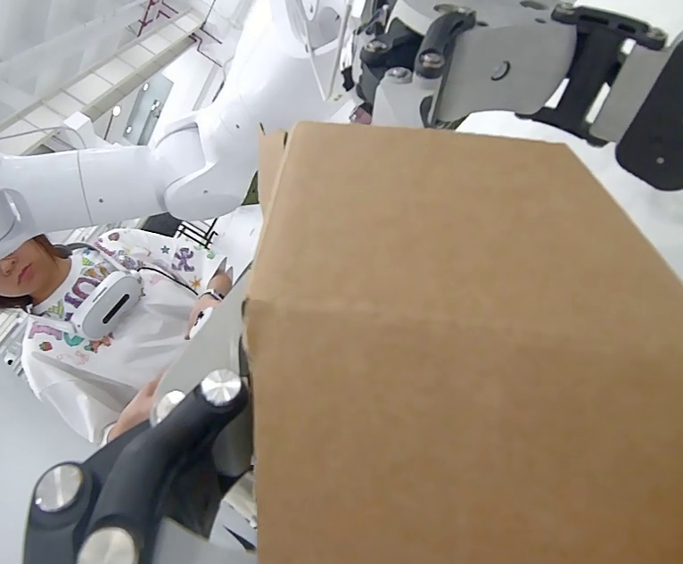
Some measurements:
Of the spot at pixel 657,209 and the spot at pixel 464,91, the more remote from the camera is the spot at pixel 657,209.
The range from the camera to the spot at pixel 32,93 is 4835 millimetres.
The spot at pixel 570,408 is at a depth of 67 millimetres.
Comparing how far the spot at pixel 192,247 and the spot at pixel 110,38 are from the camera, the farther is the spot at pixel 110,38.
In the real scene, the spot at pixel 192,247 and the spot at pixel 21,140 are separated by 5368 millimetres, point to point.
